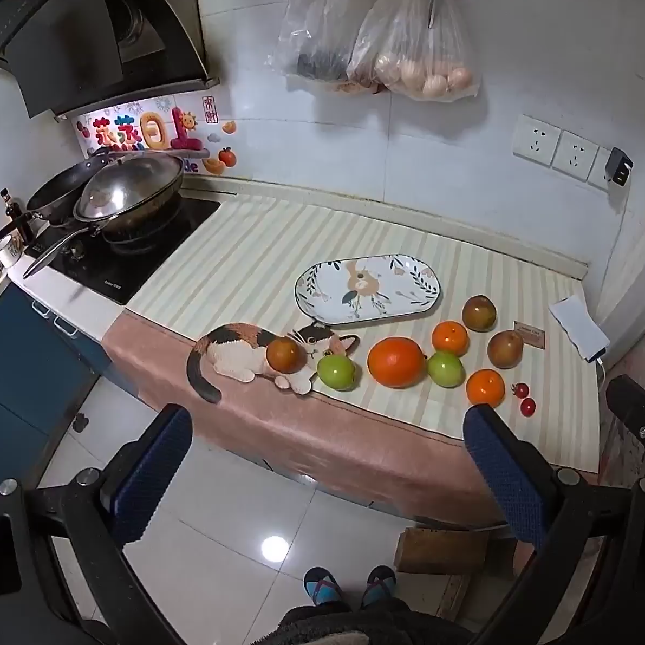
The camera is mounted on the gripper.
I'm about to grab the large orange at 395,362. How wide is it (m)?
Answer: About 0.092 m.
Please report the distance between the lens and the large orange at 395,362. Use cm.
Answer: About 48.0 cm.
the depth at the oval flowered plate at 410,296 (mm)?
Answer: About 628 mm.
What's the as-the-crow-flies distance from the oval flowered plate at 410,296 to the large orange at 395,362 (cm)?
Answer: About 19.0 cm.
